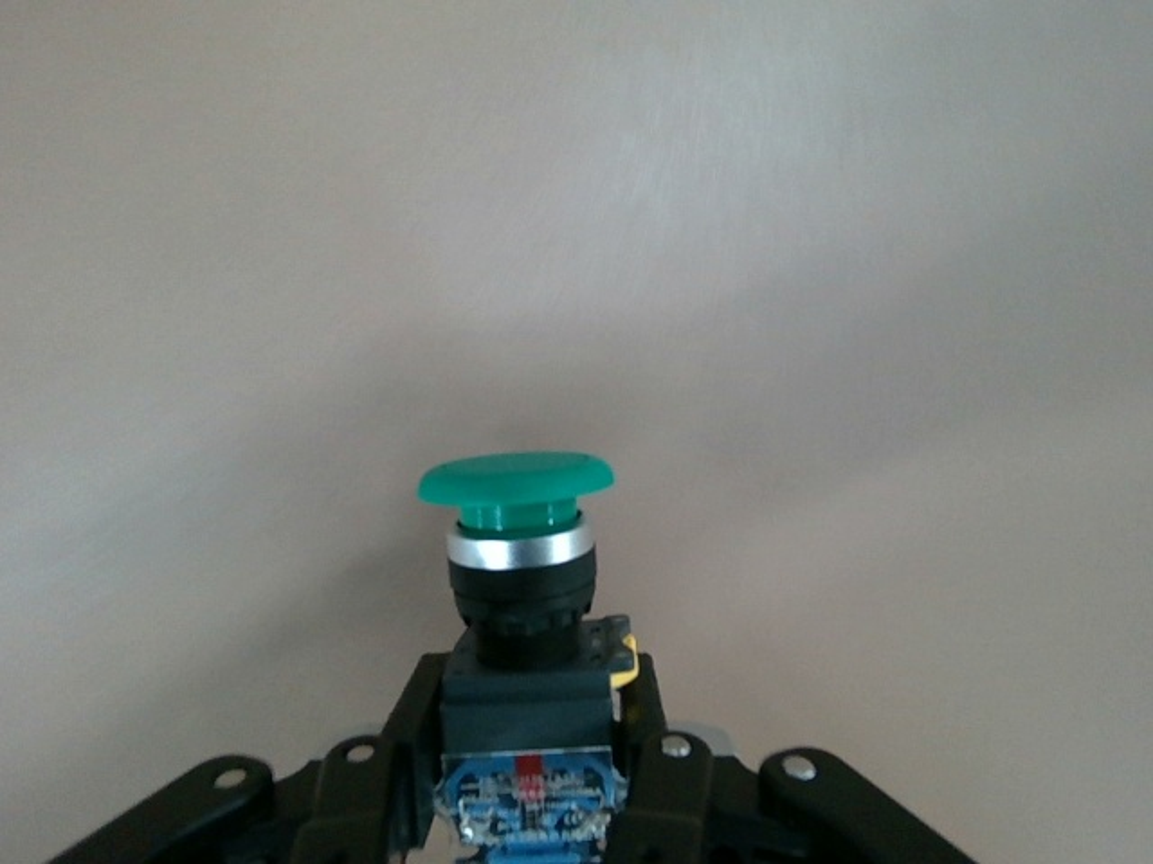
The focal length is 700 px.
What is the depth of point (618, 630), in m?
0.151
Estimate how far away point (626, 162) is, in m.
0.243
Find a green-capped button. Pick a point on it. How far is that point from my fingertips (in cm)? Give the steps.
Where the fingertips would meet: pixel (534, 688), depth ≈ 16.4 cm
Green-capped button: pixel (523, 494), depth ≈ 13.1 cm
Forward = object depth − fingertip depth = 13.1 − 16.4 = -3.3 cm
Right of the fingertips ≈ 0.0 cm
Down from the fingertips ≈ -4.9 cm
Total distance = √(forward² + right² + down²) = √((-3.3)² + 0.0² + (-4.9)²) = 5.9 cm
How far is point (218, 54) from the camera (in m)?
0.233
